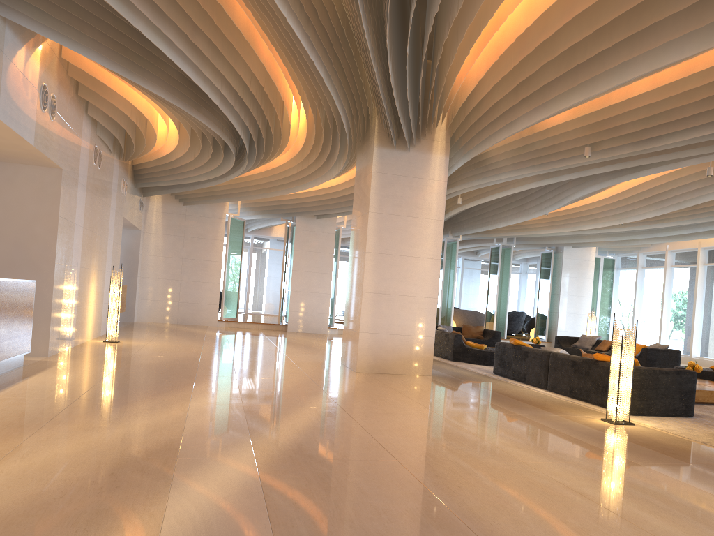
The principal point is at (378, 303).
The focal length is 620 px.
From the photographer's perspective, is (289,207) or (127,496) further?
(289,207)

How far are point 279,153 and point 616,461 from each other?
31.1ft

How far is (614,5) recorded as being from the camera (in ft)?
17.8

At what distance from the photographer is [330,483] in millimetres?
3741

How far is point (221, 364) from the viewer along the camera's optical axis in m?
9.24

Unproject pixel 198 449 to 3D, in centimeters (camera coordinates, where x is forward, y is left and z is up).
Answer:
(427, 124, -101)

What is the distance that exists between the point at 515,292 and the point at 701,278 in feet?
36.8

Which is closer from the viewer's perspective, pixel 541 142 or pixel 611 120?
pixel 611 120

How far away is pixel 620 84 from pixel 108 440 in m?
6.11

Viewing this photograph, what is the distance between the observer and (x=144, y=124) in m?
11.4

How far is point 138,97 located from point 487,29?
6.01 metres

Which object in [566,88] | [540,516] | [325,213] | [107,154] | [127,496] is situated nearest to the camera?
[127,496]

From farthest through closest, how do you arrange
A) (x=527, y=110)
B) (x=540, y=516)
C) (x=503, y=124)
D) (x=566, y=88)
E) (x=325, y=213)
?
(x=325, y=213)
(x=503, y=124)
(x=527, y=110)
(x=566, y=88)
(x=540, y=516)

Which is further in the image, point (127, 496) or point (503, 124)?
point (503, 124)

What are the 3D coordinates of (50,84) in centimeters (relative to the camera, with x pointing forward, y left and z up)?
(764, 405, 270)

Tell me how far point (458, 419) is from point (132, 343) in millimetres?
7408

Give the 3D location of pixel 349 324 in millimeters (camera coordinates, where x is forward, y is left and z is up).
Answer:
(10327, 480, -353)

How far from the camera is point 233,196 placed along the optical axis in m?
16.4

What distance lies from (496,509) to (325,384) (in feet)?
15.5

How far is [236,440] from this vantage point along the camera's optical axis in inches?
183

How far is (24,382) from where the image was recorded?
641 centimetres

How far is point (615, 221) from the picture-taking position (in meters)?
15.4

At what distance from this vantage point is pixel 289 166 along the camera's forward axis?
13.3 meters
